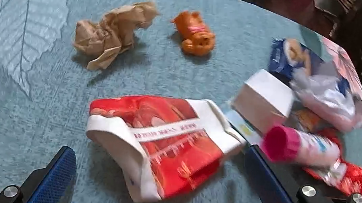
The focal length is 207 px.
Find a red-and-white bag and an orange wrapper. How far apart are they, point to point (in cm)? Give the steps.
Red-and-white bag: pixel (162, 143), depth ≈ 9.9 cm
Orange wrapper: pixel (196, 34), depth ≈ 16.6 cm
Gap across the image ≈ 7.8 cm
Depth gap = 16.6 - 9.9 = 6.7 cm
Total distance = √(gap across the image² + depth gap²) = √(7.8² + 6.7²) = 10.3 cm
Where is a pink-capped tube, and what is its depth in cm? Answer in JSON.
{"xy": [301, 146], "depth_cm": 10.0}
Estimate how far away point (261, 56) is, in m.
0.192
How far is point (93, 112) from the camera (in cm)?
9.8
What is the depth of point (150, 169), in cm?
8.9
